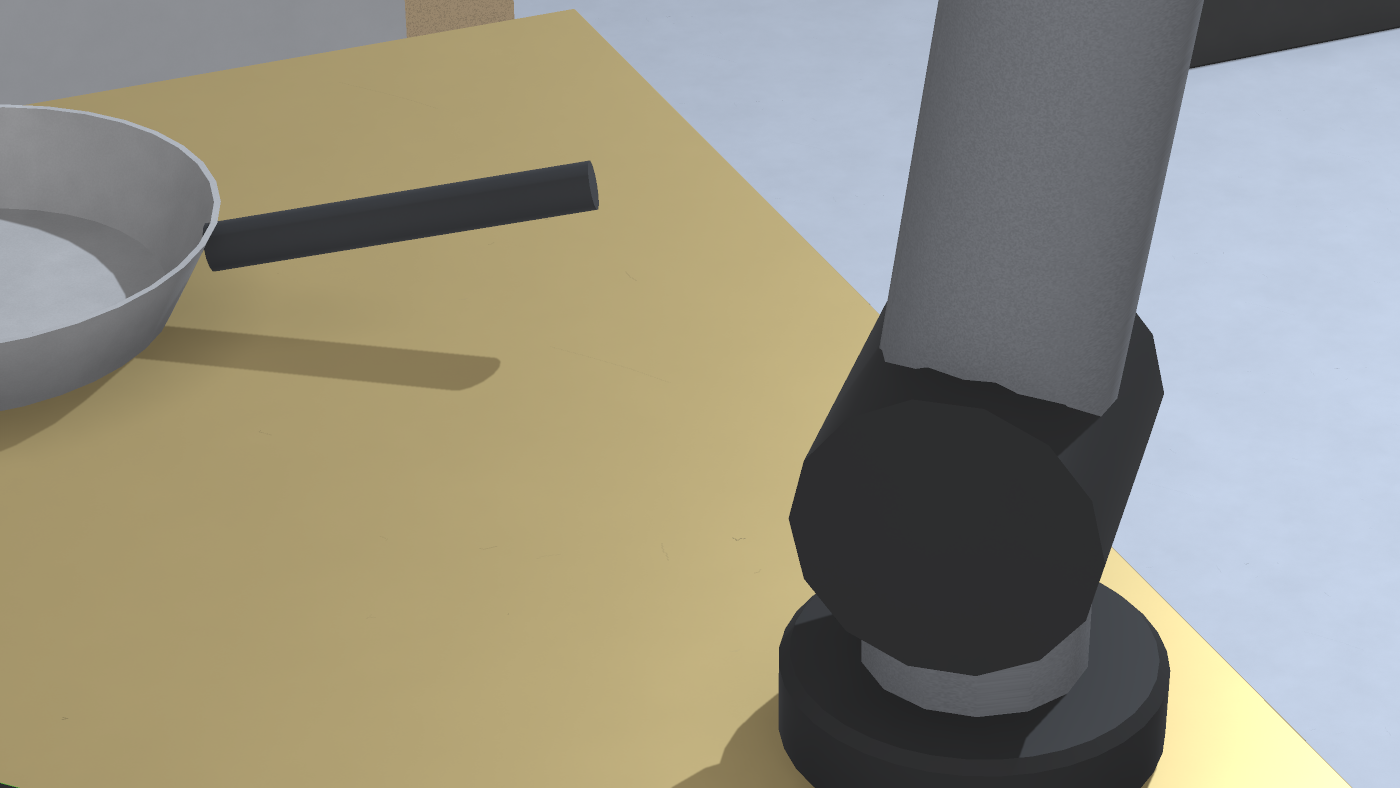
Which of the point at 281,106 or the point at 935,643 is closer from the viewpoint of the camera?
the point at 935,643

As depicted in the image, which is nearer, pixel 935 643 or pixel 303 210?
pixel 935 643

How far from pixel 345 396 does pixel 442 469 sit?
2.96 inches

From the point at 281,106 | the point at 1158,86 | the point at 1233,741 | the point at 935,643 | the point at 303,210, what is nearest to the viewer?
the point at 1158,86

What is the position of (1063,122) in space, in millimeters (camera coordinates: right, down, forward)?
(111, -83, 991)

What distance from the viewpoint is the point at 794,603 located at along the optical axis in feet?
4.045

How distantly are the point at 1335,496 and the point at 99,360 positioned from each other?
147.3cm

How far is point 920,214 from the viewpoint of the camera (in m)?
1.037

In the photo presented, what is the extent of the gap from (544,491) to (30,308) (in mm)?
278

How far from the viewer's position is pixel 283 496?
130.3 cm

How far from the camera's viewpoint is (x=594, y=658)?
1202mm

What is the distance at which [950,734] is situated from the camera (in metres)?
1.100

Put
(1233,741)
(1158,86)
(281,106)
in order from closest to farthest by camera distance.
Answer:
(1158,86)
(1233,741)
(281,106)

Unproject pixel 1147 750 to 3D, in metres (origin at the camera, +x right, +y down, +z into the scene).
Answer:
(0.155, 0.123, 1.120)

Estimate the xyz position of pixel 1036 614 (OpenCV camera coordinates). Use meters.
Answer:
(0.110, 0.072, 1.060)

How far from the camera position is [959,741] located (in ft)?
3.598

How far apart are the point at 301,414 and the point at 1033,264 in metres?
0.439

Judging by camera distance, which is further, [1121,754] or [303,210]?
[303,210]

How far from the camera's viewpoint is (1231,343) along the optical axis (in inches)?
112.03

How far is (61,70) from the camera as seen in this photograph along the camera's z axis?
1994 millimetres

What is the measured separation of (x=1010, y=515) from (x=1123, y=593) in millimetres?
206

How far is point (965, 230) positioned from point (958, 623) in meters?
0.137

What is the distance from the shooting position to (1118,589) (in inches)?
48.80
